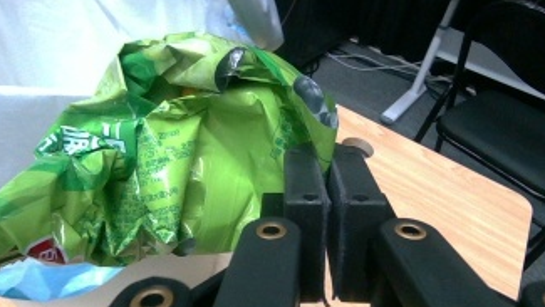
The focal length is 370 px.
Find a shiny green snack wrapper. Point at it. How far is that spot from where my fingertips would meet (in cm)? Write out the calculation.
Where the fingertips would meet: at (311, 185), depth ≈ 11.2 cm
Shiny green snack wrapper: at (151, 175), depth ≈ 9.6 cm
Forward = object depth − fingertip depth = 9.6 − 11.2 = -1.6 cm
Right of the fingertips ≈ -4.3 cm
Down from the fingertips ≈ -0.4 cm
Total distance = √(forward² + right² + down²) = √((-1.6)² + (-4.3)² + (-0.4)²) = 4.6 cm
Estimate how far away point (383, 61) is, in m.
2.287
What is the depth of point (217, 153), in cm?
10.8
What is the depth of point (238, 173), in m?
0.109
